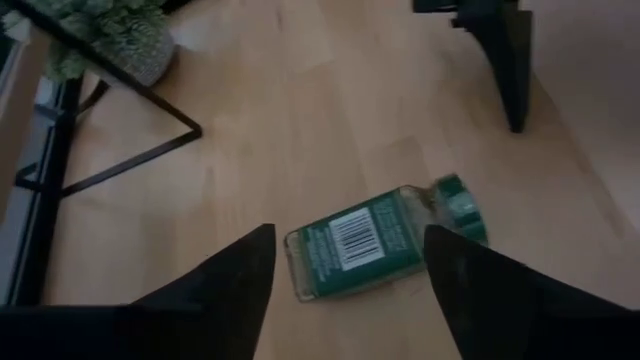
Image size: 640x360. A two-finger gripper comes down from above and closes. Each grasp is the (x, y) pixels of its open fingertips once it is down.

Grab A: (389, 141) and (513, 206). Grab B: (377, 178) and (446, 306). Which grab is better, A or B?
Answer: B

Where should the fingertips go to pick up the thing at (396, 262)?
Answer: [[375, 192], [412, 302]]

